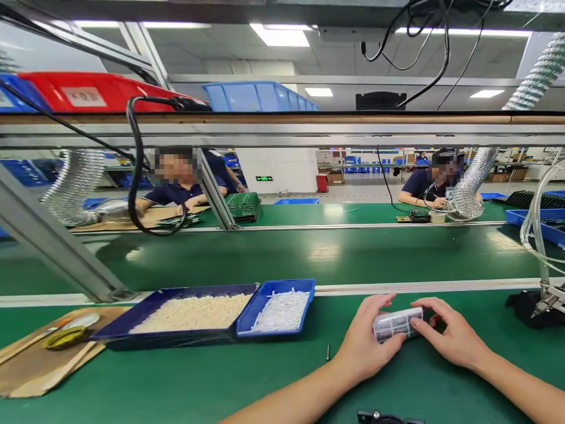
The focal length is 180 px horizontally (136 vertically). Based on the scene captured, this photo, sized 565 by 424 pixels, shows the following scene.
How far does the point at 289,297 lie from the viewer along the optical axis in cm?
48.2

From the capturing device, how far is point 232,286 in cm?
54.7

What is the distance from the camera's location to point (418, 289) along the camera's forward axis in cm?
36.7

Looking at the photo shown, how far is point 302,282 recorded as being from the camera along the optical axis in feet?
1.57

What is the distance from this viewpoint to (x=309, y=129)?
0.32 m

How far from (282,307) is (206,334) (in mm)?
127

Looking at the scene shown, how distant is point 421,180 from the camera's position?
3.310 feet

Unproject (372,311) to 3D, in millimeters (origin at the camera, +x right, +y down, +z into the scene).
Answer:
(138, 224, 281)

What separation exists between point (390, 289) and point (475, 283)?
0.22 m

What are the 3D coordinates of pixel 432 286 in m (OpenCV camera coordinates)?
(0.355, 0.259, 0.362)

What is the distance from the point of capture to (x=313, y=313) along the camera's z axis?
440 mm

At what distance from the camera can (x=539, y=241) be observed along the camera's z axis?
6.68 inches

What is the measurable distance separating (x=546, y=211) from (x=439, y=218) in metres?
0.48

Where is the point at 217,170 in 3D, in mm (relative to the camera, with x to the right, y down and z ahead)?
(-558, -527, 2266)

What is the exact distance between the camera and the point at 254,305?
0.46m
